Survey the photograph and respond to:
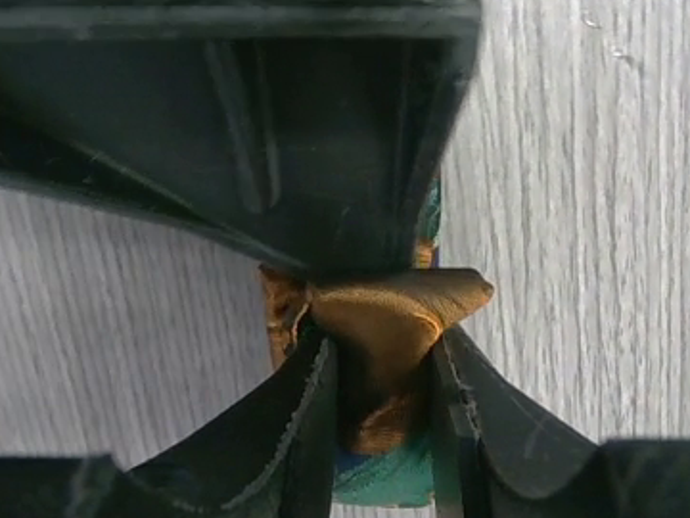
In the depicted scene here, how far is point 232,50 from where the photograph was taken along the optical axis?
7.7cm

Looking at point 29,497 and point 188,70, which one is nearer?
point 29,497

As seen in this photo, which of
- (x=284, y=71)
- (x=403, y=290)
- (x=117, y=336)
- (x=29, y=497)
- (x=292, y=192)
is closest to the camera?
(x=29, y=497)

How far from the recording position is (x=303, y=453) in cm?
8.4

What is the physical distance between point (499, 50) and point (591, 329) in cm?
6.3

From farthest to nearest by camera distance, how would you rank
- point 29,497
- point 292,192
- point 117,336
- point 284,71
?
point 117,336
point 292,192
point 284,71
point 29,497

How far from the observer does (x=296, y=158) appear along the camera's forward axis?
0.102 meters

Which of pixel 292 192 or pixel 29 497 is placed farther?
pixel 292 192

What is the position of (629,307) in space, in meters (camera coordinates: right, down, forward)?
(0.062, 0.011, 0.160)

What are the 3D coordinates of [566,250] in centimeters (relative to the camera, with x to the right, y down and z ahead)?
(4.7, -0.2, 15.5)

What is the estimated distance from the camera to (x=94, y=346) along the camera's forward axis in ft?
0.515

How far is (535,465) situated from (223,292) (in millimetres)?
90

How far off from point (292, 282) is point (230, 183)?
0.127ft

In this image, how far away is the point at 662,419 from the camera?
0.555ft

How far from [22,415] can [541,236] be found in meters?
0.114

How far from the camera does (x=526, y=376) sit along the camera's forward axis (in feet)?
0.538

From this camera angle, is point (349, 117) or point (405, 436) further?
point (405, 436)

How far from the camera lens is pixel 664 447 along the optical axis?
1.35 inches

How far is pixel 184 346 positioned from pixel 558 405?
0.083m

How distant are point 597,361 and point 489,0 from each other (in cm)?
8.1

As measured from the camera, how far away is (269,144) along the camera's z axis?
9.9 cm

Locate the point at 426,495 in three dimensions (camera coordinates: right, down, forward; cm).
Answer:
(1.7, 4.9, 15.5)

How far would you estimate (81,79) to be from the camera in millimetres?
90
